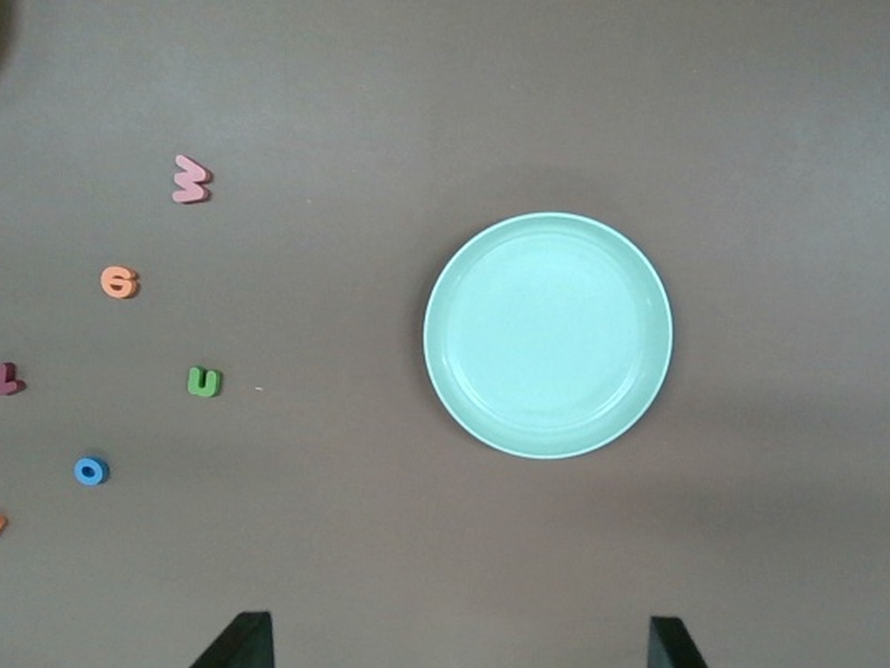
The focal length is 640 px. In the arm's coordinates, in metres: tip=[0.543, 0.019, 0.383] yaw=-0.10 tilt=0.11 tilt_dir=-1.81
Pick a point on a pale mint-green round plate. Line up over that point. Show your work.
Pale mint-green round plate: at (546, 322)
Going straight down, the gripper lands at: (497, 369)
Error right in the picture ≈ 0.041 m
Error up in the picture ≈ 0.039 m
Picture right, in the arm's axes = (cos(yaw), sin(yaw)) = (cos(-0.10), sin(-0.10)) = (0.995, -0.100)
Picture up, in the arm's axes = (-sin(yaw), cos(yaw)) = (0.100, 0.995)
Move = error right × picture right + error up × picture up = 0.041 × (0.995, -0.100) + 0.039 × (0.100, 0.995) = (0.045, 0.035) m
New position = tip + move = (0.543, 0.019) + (0.045, 0.035) = (0.588, 0.054) m
Distance to move = √(0.045² + 0.035²) = 0.057 m
Lined up already (within 0.02 m)? 0.057 ≥ 0.02, so no
